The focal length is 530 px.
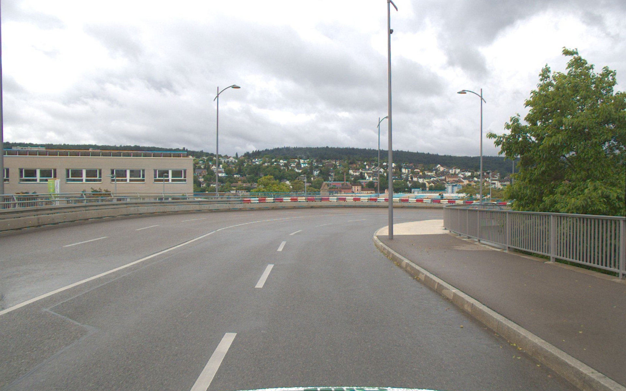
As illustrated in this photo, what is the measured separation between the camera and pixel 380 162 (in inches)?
2085

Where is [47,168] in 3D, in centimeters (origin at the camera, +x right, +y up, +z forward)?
(-3204, 266, 6237)

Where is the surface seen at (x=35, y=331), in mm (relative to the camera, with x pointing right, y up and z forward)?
(-3089, -1445, 5743)

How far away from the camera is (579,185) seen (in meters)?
12.8

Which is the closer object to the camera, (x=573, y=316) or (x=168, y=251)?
(x=573, y=316)

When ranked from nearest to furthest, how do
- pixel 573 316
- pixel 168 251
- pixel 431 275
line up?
pixel 573 316
pixel 431 275
pixel 168 251

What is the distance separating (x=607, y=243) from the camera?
30.3 ft

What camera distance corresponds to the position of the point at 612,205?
477 inches

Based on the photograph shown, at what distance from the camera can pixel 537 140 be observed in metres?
14.2

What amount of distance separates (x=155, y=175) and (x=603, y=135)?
197ft

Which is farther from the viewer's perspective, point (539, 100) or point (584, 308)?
point (539, 100)

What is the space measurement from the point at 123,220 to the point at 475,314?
22069 mm

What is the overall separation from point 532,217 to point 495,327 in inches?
271

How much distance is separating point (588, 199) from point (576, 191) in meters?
0.78

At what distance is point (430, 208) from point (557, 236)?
43.5 m

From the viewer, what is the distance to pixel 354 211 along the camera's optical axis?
4444 centimetres

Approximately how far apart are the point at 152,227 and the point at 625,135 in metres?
17.6

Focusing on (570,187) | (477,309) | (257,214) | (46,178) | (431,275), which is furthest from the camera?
(46,178)

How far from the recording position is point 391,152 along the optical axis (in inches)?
721

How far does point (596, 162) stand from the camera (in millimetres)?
12698

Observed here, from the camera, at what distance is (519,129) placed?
1364 cm

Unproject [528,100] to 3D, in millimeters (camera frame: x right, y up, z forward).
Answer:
(5901, 2455, 14779)

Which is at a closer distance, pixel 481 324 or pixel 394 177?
pixel 481 324
